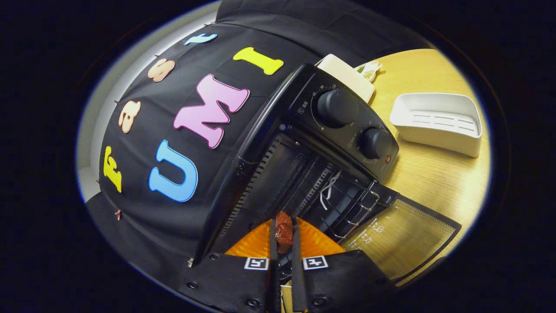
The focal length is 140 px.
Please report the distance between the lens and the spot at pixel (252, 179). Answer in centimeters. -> 11 centimeters
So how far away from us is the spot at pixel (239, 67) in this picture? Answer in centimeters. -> 58 centimeters
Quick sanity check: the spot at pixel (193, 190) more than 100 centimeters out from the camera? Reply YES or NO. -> NO
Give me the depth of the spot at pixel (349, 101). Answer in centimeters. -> 9 centimeters
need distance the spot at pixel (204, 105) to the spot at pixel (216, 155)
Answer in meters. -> 0.31 meters
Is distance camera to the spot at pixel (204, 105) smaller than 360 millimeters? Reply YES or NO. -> NO
